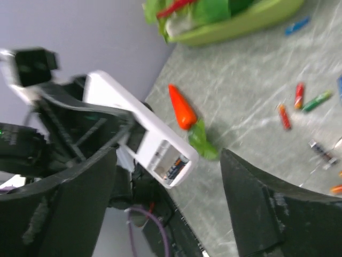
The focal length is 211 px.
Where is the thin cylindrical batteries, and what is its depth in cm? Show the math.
Location: (283, 117)
Edge pixels: (280, 104), (288, 129)
Span in the image = √((288 − 280)² + (129 − 104)²) = 26 px
Physical span ≈ 4.7 cm
Depth = focal length × physical span / span in the image = 211 × 4.7 / 26 = 38.1 cm
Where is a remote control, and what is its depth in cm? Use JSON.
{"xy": [155, 136], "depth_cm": 18.8}
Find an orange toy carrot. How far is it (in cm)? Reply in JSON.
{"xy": [182, 110], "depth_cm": 50.3}
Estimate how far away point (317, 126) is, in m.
0.324
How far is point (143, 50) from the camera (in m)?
0.649
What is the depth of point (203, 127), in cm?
41.7
